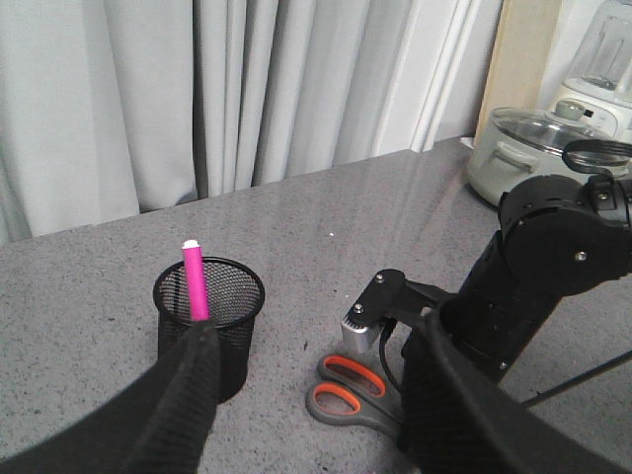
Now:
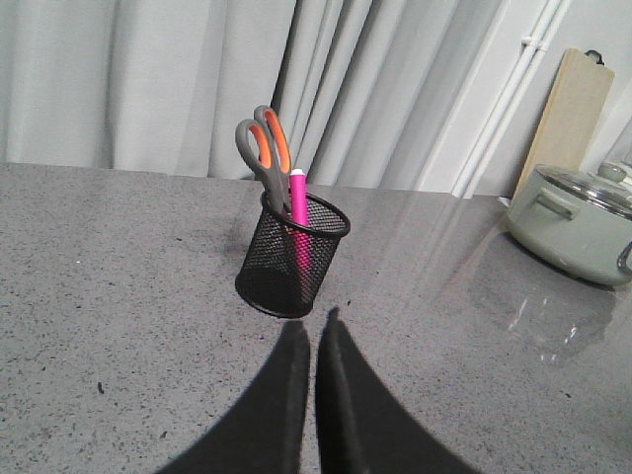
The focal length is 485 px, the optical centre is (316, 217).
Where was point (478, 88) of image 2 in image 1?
[421, 36]
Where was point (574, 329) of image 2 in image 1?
hidden
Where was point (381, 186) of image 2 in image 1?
[335, 161]
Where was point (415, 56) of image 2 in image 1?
[344, 24]
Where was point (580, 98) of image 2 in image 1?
[533, 15]
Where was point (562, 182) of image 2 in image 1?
[518, 133]
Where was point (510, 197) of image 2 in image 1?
[472, 136]
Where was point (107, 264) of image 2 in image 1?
[30, 384]
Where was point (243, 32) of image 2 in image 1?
[139, 50]
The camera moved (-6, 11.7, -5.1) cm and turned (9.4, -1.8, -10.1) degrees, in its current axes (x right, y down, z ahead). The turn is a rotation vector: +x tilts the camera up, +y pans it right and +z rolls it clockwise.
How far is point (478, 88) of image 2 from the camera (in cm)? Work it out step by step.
Match in image 1: (421, 36)
Lens distortion: small
Without the rotation = (421, 36) rotated by (-9.4, 1.8, 10.1) degrees = (455, 142)
Shift in y = 142 - 88 = 54 px
Pixels from centre = 142 - 217 = -75 px
Depth = (focal length * move down - pixels from centre * move ahead) / shift = (485 * 11.7 - (-75) * (-5.1)) / 54 = (5674.5 - 382.5) / 54 = 5292 / 54 = 98.0 cm
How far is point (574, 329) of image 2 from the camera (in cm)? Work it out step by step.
Match in image 1: hidden, so can't triangulate
Estimated depth ≈ 66.7 cm
